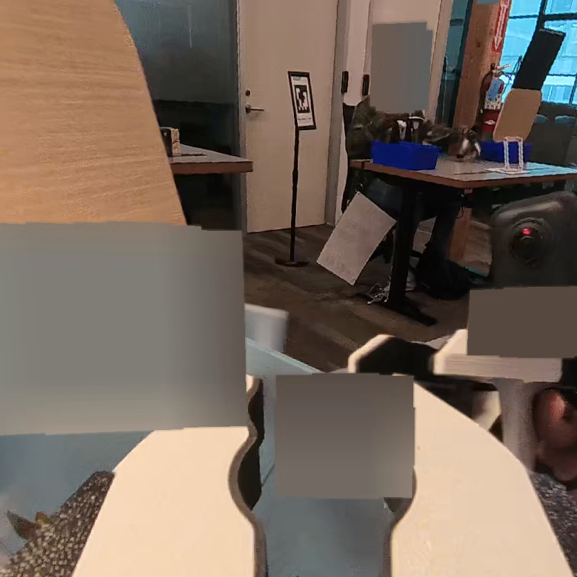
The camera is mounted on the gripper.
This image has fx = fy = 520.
- Could you check if the spot at pixel <407, 173> is closer to the camera than 1000 mm?
- no
- Which is closest to the camera between the spot at pixel <22, 11> and the spot at pixel <11, 459>?
- Going with the spot at pixel <11, 459>.
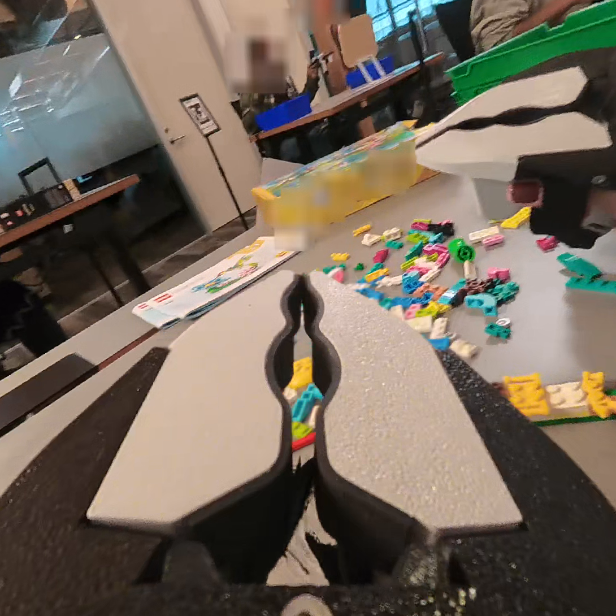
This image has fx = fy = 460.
- Could you check if the spot at pixel <38, 553> is closer to the camera than 97 mm?
- yes
- Which is closest to the camera between the spot at pixel <492, 428> and the spot at pixel <64, 151>?
- Going with the spot at pixel <492, 428>.
